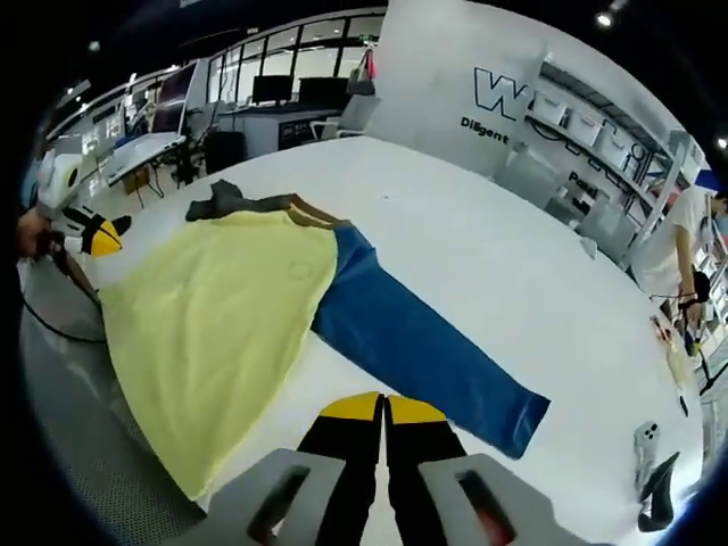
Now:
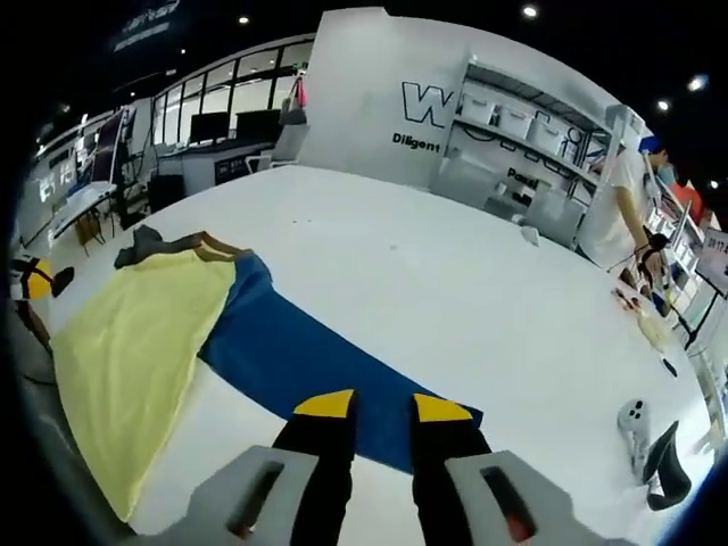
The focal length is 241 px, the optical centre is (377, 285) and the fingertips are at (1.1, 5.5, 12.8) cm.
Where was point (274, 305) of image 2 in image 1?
[384, 282]
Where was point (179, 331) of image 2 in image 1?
[280, 296]
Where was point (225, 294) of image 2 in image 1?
[334, 263]
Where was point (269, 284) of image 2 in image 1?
[375, 261]
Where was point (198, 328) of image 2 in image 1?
[311, 295]
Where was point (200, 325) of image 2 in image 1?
[313, 293]
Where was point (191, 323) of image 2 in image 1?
[297, 289]
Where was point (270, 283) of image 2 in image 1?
[376, 260]
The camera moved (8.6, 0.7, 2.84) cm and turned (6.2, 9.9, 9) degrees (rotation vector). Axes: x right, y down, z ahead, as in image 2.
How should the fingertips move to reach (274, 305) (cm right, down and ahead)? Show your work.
Match in image 1: (384, 282)
Lens distortion: too large to triangulate
Estimated depth ~ 28.2 cm
Right of the camera ~ -12.9 cm
Down from the camera ~ 2.5 cm
Offset = (right, down, depth) - fingertips = (-12.9, 2.5, 28.2) - (1.1, 5.5, 12.8) = (-14.0, -3.0, 15.4) cm
Between the fingers? no
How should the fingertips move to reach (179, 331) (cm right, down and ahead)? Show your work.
Match in image 1: (280, 296)
Lens distortion: too large to triangulate
Estimated depth ~ 21.6 cm
Right of the camera ~ -24.3 cm
Down from the camera ~ 5.7 cm
Offset = (right, down, depth) - fingertips = (-24.3, 5.7, 21.6) - (1.1, 5.5, 12.8) = (-25.4, 0.2, 8.8) cm
Between the fingers? no
